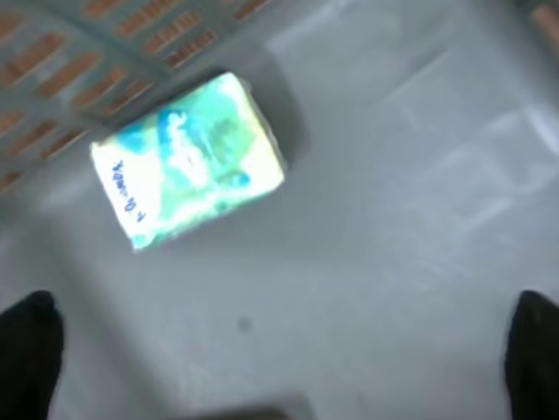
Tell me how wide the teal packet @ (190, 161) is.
5.2 cm
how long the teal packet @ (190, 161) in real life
7.6 cm
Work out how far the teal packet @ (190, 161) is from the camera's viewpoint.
22.4 cm
